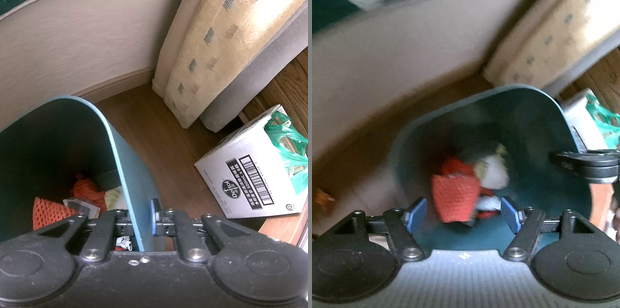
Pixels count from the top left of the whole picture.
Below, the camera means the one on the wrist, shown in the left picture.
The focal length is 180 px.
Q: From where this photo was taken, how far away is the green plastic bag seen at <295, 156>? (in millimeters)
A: Close to 229 millimeters.
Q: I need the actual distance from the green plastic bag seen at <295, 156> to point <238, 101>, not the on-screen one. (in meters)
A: Best guess: 0.181 meters.
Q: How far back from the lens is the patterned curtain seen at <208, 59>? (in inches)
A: 10.0 inches from the camera.
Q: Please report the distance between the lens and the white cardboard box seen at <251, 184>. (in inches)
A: Maybe 11.8 inches.
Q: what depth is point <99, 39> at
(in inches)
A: 9.5 inches.
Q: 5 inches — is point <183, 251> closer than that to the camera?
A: yes
